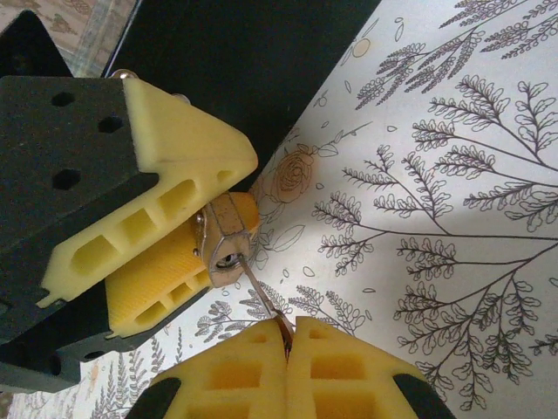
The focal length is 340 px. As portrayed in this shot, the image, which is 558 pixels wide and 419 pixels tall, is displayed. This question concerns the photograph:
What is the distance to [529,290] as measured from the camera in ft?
0.275

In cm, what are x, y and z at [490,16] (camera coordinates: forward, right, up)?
(11.1, 6.9, 6.4)

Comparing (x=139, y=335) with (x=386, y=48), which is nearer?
(x=139, y=335)

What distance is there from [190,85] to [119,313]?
91 millimetres

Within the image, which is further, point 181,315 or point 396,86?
point 181,315

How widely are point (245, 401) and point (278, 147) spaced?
136mm

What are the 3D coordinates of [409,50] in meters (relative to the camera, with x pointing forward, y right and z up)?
(0.132, 0.050, 0.062)

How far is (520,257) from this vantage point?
8.7 centimetres

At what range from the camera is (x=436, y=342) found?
0.096 metres

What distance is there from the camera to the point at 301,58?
0.153 metres

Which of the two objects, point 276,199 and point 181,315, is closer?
point 276,199

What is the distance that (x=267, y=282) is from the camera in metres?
0.156

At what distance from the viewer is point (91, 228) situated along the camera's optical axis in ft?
0.239

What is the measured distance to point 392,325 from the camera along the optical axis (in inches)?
4.22

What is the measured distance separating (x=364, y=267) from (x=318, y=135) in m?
0.067

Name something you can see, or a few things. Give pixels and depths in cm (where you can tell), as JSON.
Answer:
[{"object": "tin box", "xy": [245, 61], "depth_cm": 14.3}, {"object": "key", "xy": [262, 296]}, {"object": "padlock", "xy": [225, 245], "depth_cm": 9.2}]

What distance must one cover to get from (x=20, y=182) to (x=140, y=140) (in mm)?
26

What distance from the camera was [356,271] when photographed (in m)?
0.123
